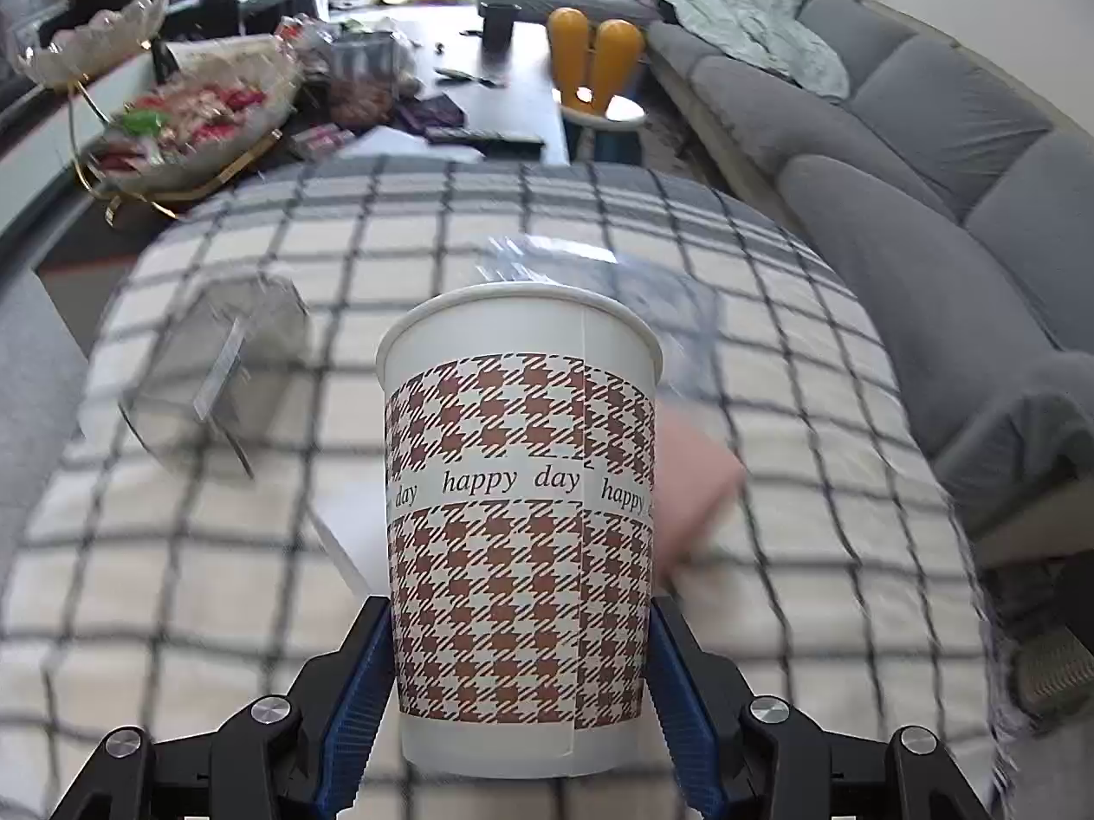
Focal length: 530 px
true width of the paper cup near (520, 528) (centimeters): 5
